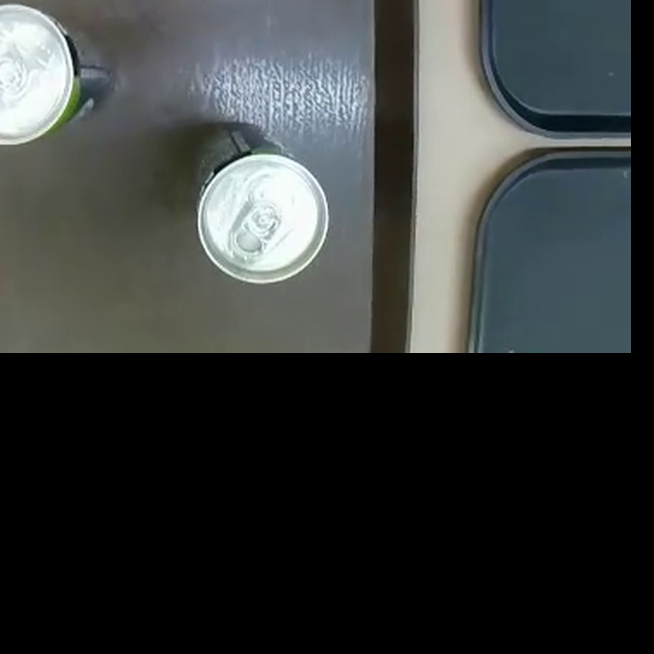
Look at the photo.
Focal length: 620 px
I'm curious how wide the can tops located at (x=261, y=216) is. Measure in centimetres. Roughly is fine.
5 centimetres
